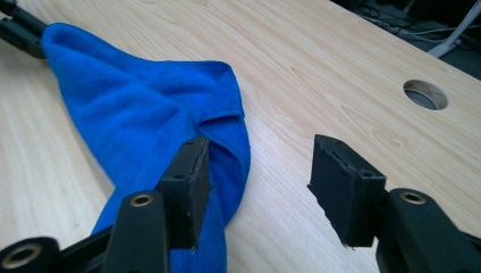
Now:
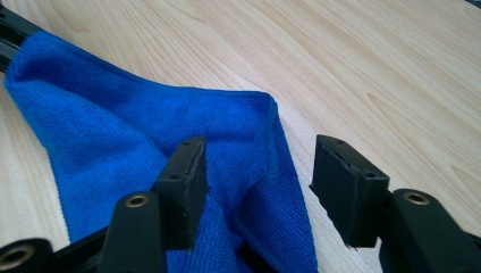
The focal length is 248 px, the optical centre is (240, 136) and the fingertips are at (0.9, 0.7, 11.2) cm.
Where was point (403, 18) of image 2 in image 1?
[317, 25]
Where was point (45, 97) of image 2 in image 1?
[71, 53]
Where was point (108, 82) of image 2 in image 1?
[106, 53]
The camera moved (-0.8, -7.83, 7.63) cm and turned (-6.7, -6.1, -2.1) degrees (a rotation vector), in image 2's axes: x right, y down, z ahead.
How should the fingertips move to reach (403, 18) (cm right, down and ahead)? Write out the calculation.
In image 1: (317, 25)
Lens distortion: small
Without the rotation = (317, 25) rotated by (6.7, 6.1, 2.1) degrees = (358, -14)
Disparity in x = 358 − 403 = -45 px
Pixels from centre = 358 − 240 = 118 px
Depth = (focal length × move right − pixels from centre × move ahead) / disparity = (248 × (-0.8) − 118 × 7.63) / (-45) = (-198.4 − 900.34) / (-45) = -1098.74 / (-45) = 24.4 cm
Right of the camera ≈ 16.3 cm
Down from the camera ≈ -11.7 cm
Offset = (right, down, depth) − fingertips = (16.3, -11.7, 24.4) − (0.9, 0.7, 11.2) = (15.4, -12.4, 13.2) cm
If I closed now, would that point be between the fingertips? no
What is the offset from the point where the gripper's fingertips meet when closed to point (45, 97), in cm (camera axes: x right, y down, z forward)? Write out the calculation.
In image 1: (71, 53)
Lens distortion: small
Without the rotation = (71, 53) rotated by (6.7, 6.1, 2.1) degrees = (104, 20)
Disparity in y = 20 − 97 = -77 px
Pixels from centre = 20 − 136 = -116 px
Depth = (focal length × move down − pixels from centre × move ahead) / disparity = (248 × (-7.83) − (-116) × 7.63) / (-77) = (-1941.84 − (-885.08)) / (-77) = -1056.76 / (-77) = 13.7 cm
Right of the camera = (x − centre x) × depth / focal length = (45 − 240) × 13.7 / 248 = -10.8 cm
Down from the camera = (y − centre y) × depth / focal length = (97 − 136) × 13.7 / 248 = -2.2 cm
Offset = (right, down, depth) − fingertips = (-10.8, -2.2, 13.7) − (0.9, 0.7, 11.2) = (-11.7, -2.9, 2.5) cm
If I closed now, would that point be between the fingertips? no
